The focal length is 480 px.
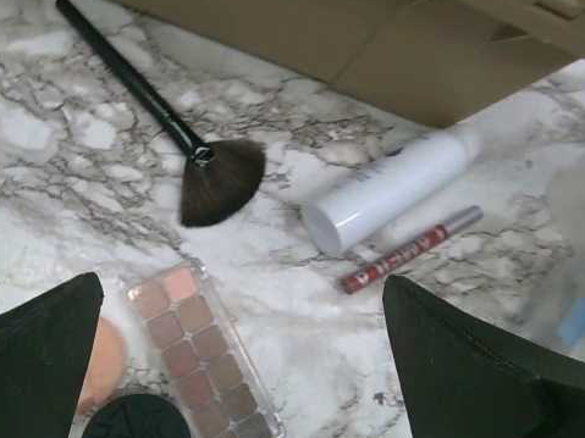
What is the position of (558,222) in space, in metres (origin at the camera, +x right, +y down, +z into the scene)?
(0.228, 0.003, 0.423)

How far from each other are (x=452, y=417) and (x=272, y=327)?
23.4cm

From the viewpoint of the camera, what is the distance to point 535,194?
42.7 centimetres

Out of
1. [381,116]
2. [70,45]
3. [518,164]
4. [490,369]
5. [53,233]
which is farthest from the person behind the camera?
[518,164]

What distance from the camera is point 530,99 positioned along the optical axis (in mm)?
449

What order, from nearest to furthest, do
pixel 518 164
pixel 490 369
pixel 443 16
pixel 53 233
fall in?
pixel 490 369 → pixel 443 16 → pixel 53 233 → pixel 518 164

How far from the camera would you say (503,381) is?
7.9 centimetres

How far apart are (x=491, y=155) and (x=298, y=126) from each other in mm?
175

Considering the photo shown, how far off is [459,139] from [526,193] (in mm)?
106

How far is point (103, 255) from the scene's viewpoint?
0.300 m

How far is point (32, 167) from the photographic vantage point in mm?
297

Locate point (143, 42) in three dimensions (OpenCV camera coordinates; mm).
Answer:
(-108, -128, 340)

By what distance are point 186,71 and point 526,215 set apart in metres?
0.305

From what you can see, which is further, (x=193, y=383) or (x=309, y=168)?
(x=309, y=168)

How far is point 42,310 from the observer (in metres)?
0.108

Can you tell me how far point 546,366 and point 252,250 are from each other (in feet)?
0.862

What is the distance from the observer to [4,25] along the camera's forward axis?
12.21 inches

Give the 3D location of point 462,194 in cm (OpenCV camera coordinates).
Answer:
(13.9, -2.0, 40.1)

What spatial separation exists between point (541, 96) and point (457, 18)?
0.760ft

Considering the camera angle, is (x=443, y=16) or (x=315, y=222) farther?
(x=315, y=222)

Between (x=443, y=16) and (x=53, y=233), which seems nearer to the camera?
(x=443, y=16)

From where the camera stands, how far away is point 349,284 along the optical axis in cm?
34.1

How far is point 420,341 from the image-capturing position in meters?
0.119
